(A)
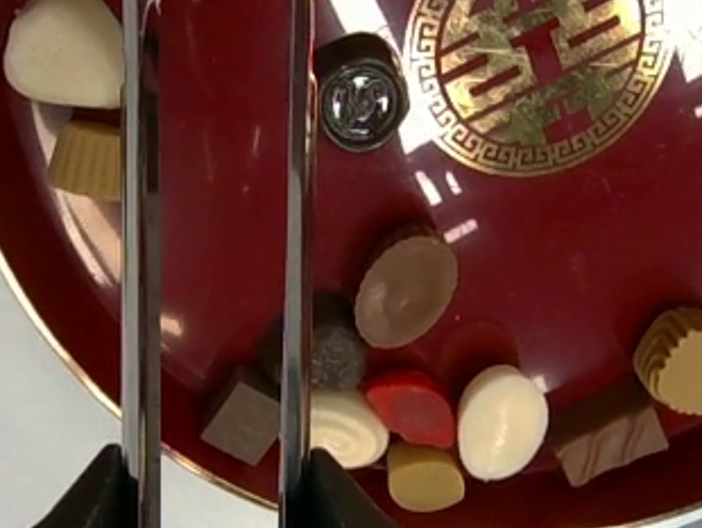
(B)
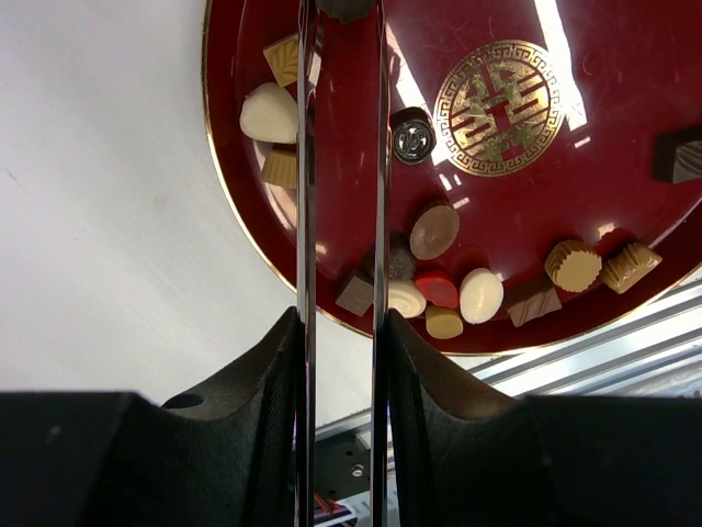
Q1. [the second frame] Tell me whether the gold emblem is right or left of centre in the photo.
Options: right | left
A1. right

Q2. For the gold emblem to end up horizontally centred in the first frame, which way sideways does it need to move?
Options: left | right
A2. left

